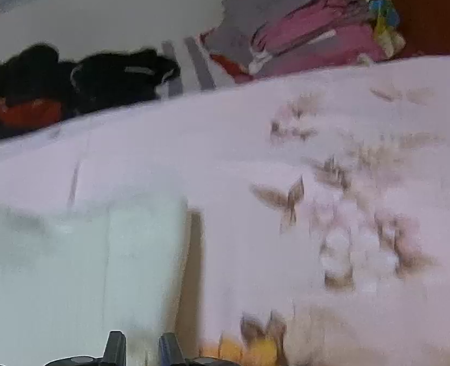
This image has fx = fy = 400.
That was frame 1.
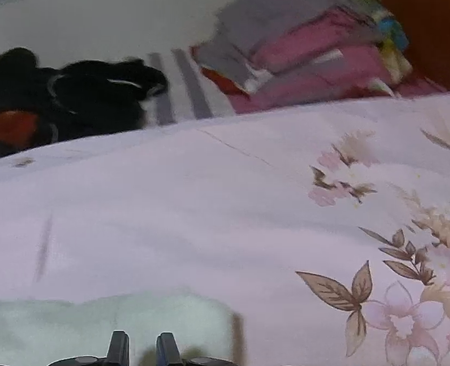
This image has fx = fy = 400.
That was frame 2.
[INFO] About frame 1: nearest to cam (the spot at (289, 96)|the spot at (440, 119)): the spot at (440, 119)
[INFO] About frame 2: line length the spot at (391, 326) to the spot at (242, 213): 5.3 inches
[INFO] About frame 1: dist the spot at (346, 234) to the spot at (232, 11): 57.1 inches
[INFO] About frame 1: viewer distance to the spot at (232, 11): 61.2 inches
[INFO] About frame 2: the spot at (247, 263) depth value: 10.1 inches
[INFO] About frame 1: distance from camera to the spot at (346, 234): 12.0 inches
